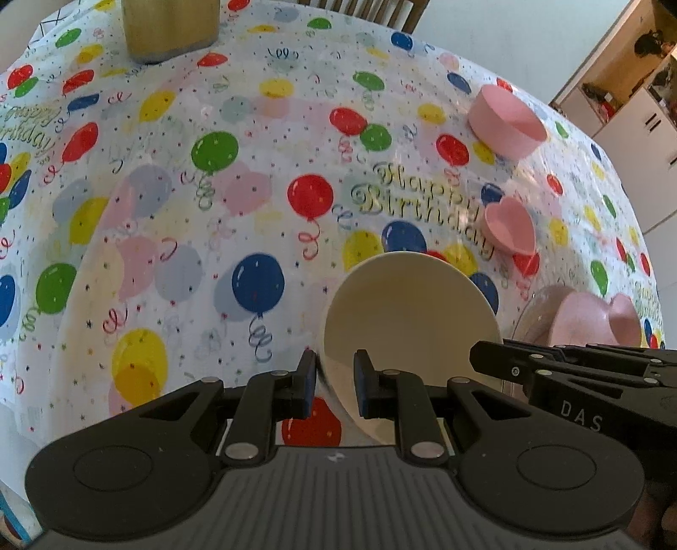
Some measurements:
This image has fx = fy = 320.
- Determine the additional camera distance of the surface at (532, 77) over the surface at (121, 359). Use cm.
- Approximately 77.7 cm.
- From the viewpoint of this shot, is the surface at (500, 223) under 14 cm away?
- No.
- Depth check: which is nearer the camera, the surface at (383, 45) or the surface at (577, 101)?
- The surface at (383, 45).
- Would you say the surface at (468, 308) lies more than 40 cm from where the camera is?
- No.
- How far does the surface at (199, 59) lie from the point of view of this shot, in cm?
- Approximately 29.8 cm.
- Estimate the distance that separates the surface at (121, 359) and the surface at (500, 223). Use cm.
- Approximately 37.2 cm.
